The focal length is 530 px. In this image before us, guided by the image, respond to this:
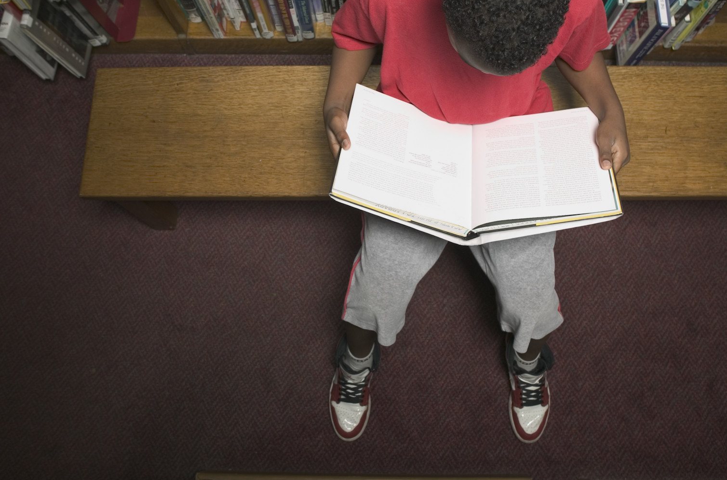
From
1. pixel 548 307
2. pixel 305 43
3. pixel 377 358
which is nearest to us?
pixel 548 307

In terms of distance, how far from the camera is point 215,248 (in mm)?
1725

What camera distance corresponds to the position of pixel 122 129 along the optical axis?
53.9 inches

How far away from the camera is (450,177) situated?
3.44ft

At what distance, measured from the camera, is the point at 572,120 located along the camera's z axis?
1083mm

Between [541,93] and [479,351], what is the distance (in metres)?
0.79

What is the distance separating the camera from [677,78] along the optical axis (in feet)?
4.57

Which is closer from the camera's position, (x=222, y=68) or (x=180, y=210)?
(x=222, y=68)

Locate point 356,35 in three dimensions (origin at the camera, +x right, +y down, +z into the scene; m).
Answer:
(-0.01, -0.43, 1.10)

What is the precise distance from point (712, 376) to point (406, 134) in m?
1.25

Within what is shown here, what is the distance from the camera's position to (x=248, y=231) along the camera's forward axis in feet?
5.68

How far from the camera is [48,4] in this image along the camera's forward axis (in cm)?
163

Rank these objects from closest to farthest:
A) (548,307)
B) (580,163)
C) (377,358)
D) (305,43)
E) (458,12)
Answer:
(458,12) < (580,163) < (548,307) < (377,358) < (305,43)

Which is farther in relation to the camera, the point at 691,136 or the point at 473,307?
the point at 473,307

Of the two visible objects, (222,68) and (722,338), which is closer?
(222,68)

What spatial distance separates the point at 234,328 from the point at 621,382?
117 cm

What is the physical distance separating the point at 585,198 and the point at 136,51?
1666mm

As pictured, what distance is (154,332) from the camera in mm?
1658

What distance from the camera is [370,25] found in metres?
1.05

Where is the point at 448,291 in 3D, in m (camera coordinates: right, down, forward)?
(0.26, 0.16, 1.67)

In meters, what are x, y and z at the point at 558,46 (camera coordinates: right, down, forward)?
(0.37, -0.37, 1.01)

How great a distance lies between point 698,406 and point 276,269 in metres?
1.30

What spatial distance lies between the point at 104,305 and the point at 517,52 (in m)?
1.48
